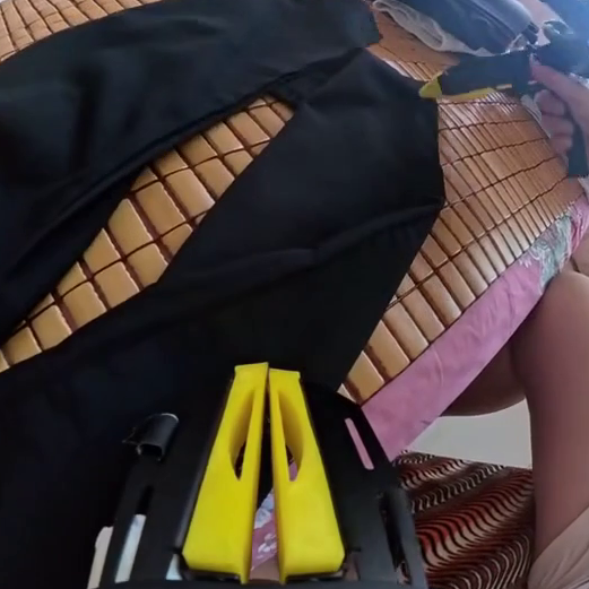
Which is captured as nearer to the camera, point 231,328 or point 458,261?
point 231,328

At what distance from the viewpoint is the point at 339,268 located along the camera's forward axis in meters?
0.253

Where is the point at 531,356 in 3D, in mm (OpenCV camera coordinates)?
(360, 74, 401)

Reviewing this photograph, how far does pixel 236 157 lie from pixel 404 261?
0.172 metres

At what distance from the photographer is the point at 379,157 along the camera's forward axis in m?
0.295

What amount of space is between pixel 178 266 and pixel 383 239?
0.171 metres

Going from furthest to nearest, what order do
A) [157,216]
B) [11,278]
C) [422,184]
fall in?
[422,184] → [157,216] → [11,278]

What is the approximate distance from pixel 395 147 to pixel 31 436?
1.313 feet

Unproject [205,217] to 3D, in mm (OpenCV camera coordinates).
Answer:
(-67, -60, 238)

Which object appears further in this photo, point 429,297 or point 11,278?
point 429,297

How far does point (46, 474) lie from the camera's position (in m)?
0.145

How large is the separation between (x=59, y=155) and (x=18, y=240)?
0.245 feet

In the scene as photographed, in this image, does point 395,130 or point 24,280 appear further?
point 395,130

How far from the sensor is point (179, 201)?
0.802 feet

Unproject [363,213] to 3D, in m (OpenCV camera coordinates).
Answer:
(0.060, -0.072, 0.277)

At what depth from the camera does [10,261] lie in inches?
6.84

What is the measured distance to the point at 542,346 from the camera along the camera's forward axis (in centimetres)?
38.8

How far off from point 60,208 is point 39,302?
0.071m

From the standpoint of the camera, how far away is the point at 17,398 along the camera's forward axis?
6.20 inches

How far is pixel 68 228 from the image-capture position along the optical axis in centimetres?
20.0

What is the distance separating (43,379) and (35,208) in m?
0.127

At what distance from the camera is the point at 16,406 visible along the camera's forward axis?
0.511ft

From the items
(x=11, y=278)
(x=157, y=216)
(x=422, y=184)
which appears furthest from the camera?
(x=422, y=184)
